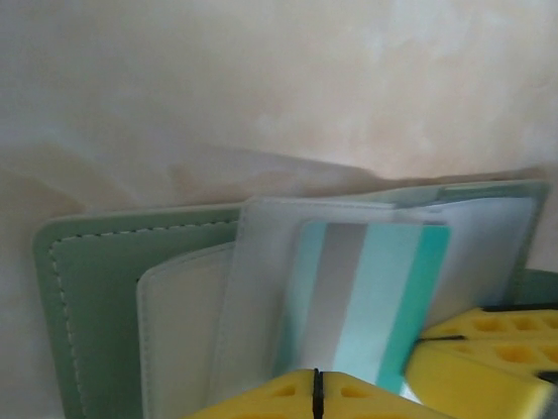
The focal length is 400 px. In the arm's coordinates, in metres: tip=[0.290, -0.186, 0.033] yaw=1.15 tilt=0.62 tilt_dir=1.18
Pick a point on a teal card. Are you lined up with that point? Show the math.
Teal card: at (363, 293)
Spot straight below the gripper: (292, 361)
Offset right in the image ≈ 0.023 m
Offset up in the image ≈ 0.013 m
Image right, in the arm's axes = (cos(yaw), sin(yaw)) = (cos(1.15), sin(1.15)) = (0.408, 0.913)
Image up, in the arm's axes = (-sin(yaw), cos(yaw)) = (-0.913, 0.408)
Move = offset right · image right + offset up · image up = 0.023 · (0.408, 0.913) + 0.013 · (-0.913, 0.408) = (-0.002, 0.026) m
Goal = tip + move = (0.290, -0.186) + (-0.002, 0.026) = (0.288, -0.160) m
Length of the move = √((-0.002)² + 0.026²) = 0.026 m
Lined up (within 0.02 m)? 0.026 ≥ 0.02, so no
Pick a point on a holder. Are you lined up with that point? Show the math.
Holder: at (96, 304)
Spot straight below the gripper: (292, 361)
Offset right in the image ≈ -0.039 m
Offset up in the image ≈ 0.028 m
Image right, in the arm's axes = (cos(yaw), sin(yaw)) = (cos(1.15), sin(1.15)) = (0.408, 0.913)
Image up, in the arm's axes = (-sin(yaw), cos(yaw)) = (-0.913, 0.408)
Move = offset right · image right + offset up · image up = -0.039 · (0.408, 0.913) + 0.028 · (-0.913, 0.408) = (-0.041, -0.024) m
Goal = tip + move = (0.290, -0.186) + (-0.041, -0.024) = (0.249, -0.210) m
Length of the move = √((-0.041)² + (-0.024)²) = 0.048 m
Lined up (within 0.02 m)? 0.048 ≥ 0.02, so no
